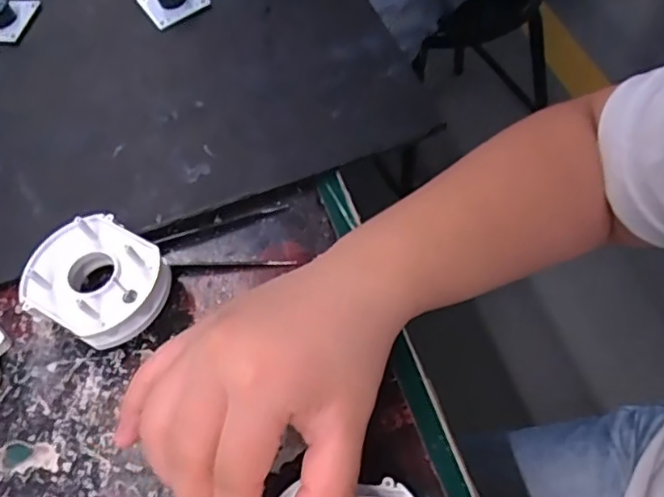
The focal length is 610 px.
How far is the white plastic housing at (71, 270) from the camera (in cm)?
31.7
